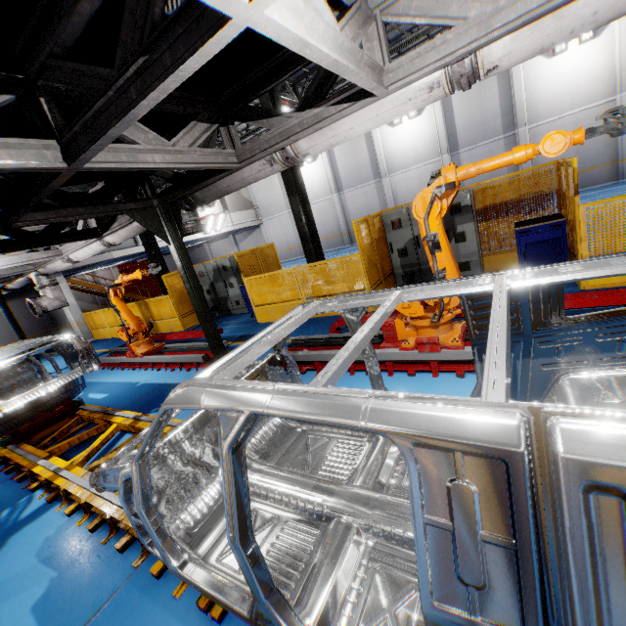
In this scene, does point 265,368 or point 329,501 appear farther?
point 265,368

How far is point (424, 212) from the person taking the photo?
3744 millimetres

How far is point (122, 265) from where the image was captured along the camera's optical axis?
97.5 ft

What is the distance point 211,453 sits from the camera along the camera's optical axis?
2893 mm

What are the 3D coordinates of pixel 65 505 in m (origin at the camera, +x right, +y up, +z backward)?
(-3.17, -2.46, -4.00)

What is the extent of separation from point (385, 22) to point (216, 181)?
277 cm

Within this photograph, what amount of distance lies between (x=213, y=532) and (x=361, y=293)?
2.26 m

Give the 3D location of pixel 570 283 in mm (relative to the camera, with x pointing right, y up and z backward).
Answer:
(4973, 576, -6039)

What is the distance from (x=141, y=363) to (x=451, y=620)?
9563mm

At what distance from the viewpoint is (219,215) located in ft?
75.5

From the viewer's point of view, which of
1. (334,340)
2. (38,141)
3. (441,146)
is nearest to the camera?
(38,141)

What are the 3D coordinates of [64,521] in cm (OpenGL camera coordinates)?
(-296, -248, -372)

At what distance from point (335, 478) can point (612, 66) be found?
2299 centimetres

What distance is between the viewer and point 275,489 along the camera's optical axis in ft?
8.72

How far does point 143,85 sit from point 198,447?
269 centimetres

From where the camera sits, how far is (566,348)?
203 cm

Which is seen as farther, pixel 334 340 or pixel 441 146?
pixel 441 146

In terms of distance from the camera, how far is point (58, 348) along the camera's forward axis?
257 inches

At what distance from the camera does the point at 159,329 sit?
13180 mm

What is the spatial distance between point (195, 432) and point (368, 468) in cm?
152

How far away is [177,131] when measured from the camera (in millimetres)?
4348

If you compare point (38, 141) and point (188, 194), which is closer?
point (38, 141)

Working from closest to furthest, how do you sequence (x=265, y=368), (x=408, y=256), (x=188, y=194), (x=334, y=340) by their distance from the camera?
(x=265, y=368)
(x=188, y=194)
(x=334, y=340)
(x=408, y=256)
